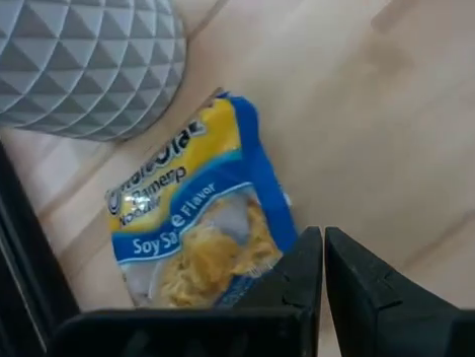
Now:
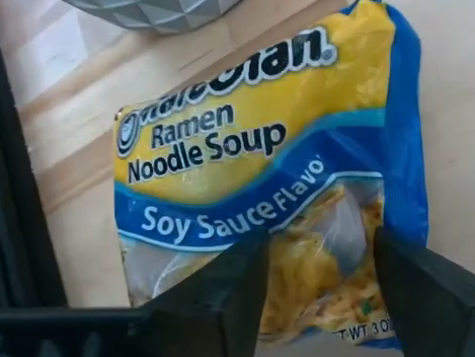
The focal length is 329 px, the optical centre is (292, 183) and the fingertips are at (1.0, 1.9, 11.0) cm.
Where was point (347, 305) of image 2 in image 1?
[249, 258]
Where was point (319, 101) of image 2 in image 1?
[205, 151]
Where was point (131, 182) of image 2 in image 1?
[121, 228]
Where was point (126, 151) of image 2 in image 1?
[116, 212]
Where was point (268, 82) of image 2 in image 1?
[185, 152]
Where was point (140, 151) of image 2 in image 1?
[125, 209]
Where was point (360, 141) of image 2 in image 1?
[231, 169]
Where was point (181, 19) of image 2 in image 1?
[134, 128]
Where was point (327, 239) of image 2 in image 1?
[219, 226]
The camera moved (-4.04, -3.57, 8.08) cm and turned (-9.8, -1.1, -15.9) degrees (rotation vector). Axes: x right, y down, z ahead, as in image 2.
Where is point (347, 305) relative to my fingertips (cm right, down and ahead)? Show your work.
Match in image 1: (249, 258)
Lens distortion: small
Without the rotation = (249, 258) rotated by (9.8, 1.1, 15.9) degrees = (245, 188)
Disparity in y = 188 - 305 = -117 px
Pixels from centre = 188 - 183 = 5 px
Depth = (focal length * move down - pixels from centre * move ahead) / disparity = (329 * (-3.57) - 5 * 8.08) / (-117) = (-1174.53 - 40.4) / (-117) = -1214.93 / (-117) = 10.4 cm
Right of the camera = (x - centre x) * depth / focal length = (347 - 292) * 10.4 / 329 = 1.7 cm
Down from the camera = (y - centre y) * depth / focal length = (305 - 183) * 10.4 / 329 = 3.9 cm
Offset = (right, down, depth) - fingertips = (1.7, 3.9, 10.4) - (1.0, 1.9, 11.0) = (0.7, 2.0, -0.6) cm
Between the fingers? maybe
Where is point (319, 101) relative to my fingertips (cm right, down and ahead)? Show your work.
Match in image 1: (205, 151)
Lens distortion: small
Without the rotation = (205, 151) rotated by (9.8, 1.1, 15.9) degrees = (229, 71)
Disparity in x = 229 - 319 = -90 px
Pixels from centre = 229 - 292 = -63 px
Depth = (focal length * move right - pixels from centre * move ahead) / disparity = (329 * (-4.04) - (-63) * 8.08) / (-90) = (-1329.16 - (-509.04)) / (-90) = -820.12 / (-90) = 9.1 cm
Right of the camera = (x - centre x) * depth / focal length = (319 - 292) * 9.1 / 329 = 0.7 cm
Down from the camera = (y - centre y) * depth / focal length = (101 - 183) * 9.1 / 329 = -2.3 cm
Offset = (right, down, depth) - fingertips = (0.7, -2.3, 9.1) - (1.0, 1.9, 11.0) = (-0.3, -4.2, -1.9) cm
Between the fingers? no
